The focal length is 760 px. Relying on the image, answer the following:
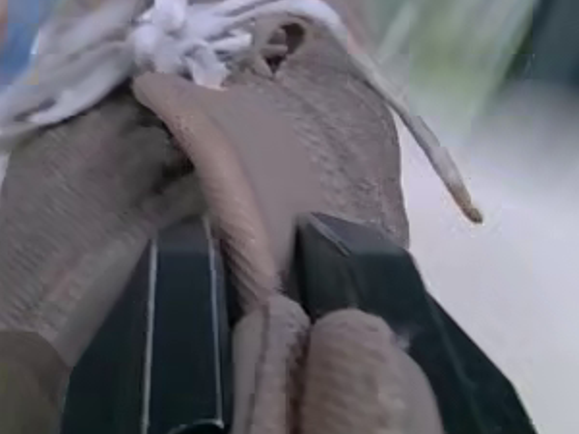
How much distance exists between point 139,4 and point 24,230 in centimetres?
4.9

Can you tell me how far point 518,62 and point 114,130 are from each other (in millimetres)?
686

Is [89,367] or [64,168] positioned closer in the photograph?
[89,367]

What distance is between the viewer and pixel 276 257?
0.285 ft

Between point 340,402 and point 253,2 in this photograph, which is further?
point 253,2

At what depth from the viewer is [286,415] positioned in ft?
0.212

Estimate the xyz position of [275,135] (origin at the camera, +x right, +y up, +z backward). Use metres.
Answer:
(-0.003, 0.012, -0.114)

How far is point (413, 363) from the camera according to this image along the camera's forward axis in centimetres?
6.7

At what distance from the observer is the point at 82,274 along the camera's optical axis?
0.329 feet

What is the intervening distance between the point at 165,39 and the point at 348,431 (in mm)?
89

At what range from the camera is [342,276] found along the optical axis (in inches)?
2.98

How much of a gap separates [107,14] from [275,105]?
41mm

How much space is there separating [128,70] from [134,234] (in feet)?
0.132

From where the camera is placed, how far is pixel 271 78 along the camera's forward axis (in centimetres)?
13.7

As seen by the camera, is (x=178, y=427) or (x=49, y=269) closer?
(x=178, y=427)

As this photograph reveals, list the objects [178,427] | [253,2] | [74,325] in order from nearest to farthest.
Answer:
[178,427] < [74,325] < [253,2]

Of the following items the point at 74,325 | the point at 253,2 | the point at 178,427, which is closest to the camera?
the point at 178,427

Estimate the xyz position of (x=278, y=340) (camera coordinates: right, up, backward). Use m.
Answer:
(-0.001, -0.011, -0.069)

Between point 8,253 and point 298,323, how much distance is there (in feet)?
0.207

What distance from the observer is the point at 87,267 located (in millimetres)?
102

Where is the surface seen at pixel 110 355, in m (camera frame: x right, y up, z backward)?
(-0.016, -0.012, -0.065)

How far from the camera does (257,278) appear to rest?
82 millimetres

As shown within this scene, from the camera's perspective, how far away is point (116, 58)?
0.429 feet
